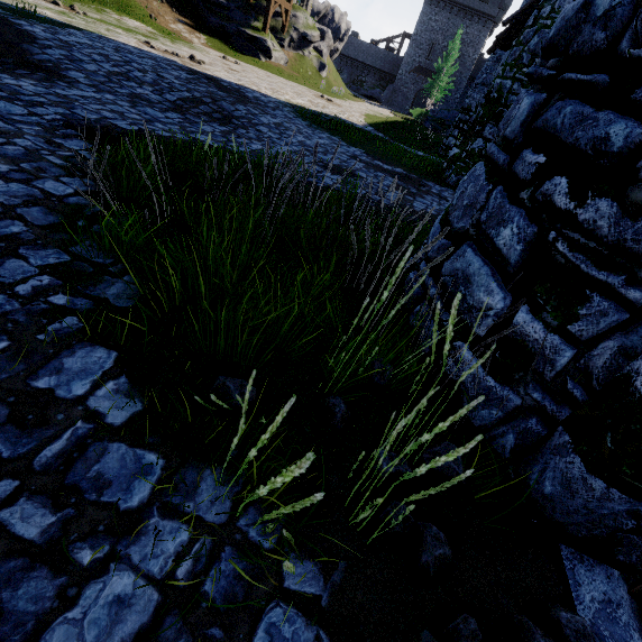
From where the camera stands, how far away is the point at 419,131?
1035 inches

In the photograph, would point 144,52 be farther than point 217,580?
Yes

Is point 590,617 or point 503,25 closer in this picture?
point 590,617

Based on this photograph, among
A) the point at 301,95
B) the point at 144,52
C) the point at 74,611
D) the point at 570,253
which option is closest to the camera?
the point at 74,611

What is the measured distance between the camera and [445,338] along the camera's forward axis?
123 inches

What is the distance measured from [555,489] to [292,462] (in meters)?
1.59

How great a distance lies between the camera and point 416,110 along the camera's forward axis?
44118 millimetres

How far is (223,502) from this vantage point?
1.78 meters

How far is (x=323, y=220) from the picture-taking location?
452 cm

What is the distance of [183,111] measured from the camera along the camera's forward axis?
26.1ft

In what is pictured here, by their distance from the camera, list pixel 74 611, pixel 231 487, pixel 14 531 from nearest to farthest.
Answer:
1. pixel 74 611
2. pixel 14 531
3. pixel 231 487

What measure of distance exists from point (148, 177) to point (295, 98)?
13.7 meters

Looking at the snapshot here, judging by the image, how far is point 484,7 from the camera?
47.5 meters

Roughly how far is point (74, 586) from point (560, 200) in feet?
10.9

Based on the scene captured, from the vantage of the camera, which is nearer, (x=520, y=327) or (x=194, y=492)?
(x=194, y=492)

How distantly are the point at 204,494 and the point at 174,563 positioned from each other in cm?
32

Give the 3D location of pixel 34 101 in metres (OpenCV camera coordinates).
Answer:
(-4.07, -3.12, 5.24)

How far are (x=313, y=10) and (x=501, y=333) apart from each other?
4109cm

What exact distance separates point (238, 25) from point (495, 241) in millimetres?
28321

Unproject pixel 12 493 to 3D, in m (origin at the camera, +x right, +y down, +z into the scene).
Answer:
(-1.29, 0.73, 1.55)

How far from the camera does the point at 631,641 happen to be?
72.3 inches

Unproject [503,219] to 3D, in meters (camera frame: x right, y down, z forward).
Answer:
(1.45, -0.80, 2.80)

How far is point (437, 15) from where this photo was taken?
163 feet
